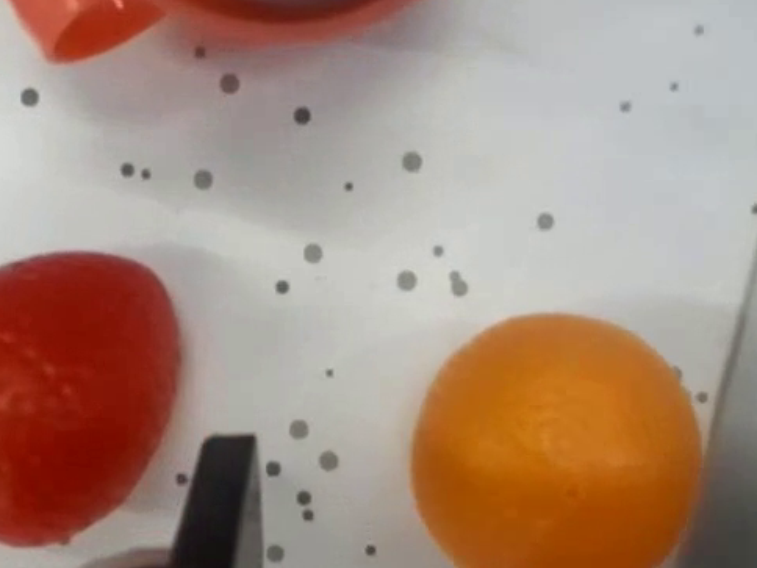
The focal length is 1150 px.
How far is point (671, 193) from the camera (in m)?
0.186
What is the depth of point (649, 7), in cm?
18.4
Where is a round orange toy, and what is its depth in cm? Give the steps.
Pixel: (556, 434)
Edges: (412, 460), (699, 460)
Apparent size = 699 - 412 = 287 px
Actual size ≈ 4.0 cm
Distance = focal length × actual size / apparent size = 1150 × 4.0 / 287 = 16.0 cm
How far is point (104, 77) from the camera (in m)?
0.192
